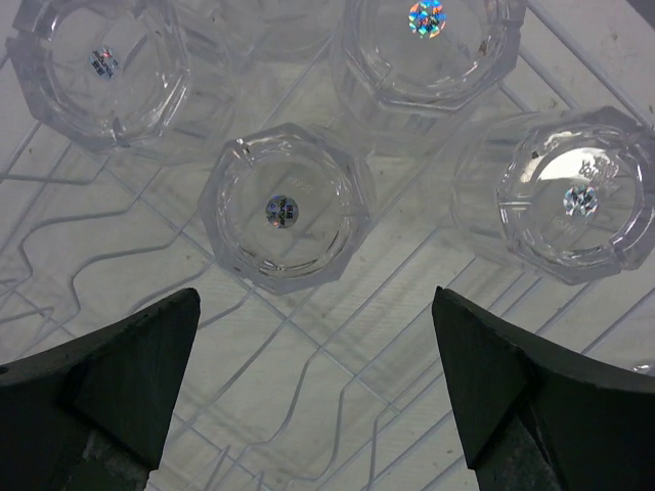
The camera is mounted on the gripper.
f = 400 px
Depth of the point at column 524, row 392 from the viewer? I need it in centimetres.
8.0 centimetres.

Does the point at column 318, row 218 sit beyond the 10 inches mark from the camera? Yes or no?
No.

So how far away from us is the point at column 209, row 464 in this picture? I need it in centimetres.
31.1 centimetres.

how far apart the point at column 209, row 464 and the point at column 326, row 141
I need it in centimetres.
28.2 centimetres.

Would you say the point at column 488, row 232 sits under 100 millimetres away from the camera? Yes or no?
No.

